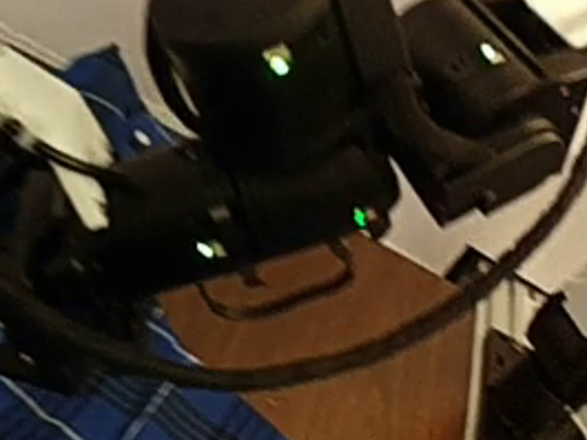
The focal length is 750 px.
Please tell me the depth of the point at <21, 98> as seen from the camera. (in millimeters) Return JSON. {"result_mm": 245}
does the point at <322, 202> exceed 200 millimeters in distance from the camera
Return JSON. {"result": true}
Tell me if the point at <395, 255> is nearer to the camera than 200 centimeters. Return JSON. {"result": true}
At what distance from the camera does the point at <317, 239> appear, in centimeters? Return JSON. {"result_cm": 28.1}
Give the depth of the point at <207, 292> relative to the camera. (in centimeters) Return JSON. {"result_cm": 59.5}
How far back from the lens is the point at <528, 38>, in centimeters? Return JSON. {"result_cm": 28.2}
